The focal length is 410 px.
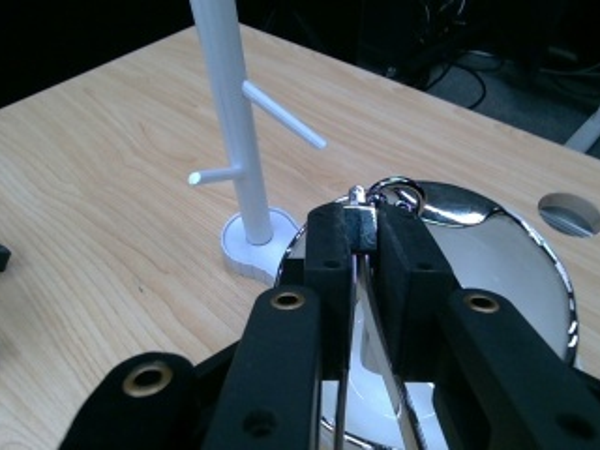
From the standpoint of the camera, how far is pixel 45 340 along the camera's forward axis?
0.283 meters

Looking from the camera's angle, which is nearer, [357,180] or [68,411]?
[68,411]

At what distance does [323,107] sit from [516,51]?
4.582 feet

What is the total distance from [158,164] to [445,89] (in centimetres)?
153.3

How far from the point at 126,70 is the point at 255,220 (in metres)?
0.357

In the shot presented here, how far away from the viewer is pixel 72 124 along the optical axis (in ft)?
1.483

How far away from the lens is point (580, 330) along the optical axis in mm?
250

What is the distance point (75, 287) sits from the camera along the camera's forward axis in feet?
1.015

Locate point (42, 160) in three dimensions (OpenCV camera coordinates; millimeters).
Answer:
(-251, -63, 414)

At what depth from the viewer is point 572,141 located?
130.7 centimetres

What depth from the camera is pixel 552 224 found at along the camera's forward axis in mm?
323

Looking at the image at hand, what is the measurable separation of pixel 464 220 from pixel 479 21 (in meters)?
1.826

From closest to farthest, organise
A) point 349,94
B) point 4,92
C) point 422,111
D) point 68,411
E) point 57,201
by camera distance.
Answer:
point 68,411
point 57,201
point 422,111
point 349,94
point 4,92

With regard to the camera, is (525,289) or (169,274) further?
(169,274)

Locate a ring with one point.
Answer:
(396, 195)

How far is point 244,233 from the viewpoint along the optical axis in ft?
1.022

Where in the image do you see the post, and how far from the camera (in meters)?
[237,120], 0.227 meters

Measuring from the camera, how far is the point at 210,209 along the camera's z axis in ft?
1.150

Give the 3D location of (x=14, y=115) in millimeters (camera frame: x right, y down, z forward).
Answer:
(-317, -122, 473)
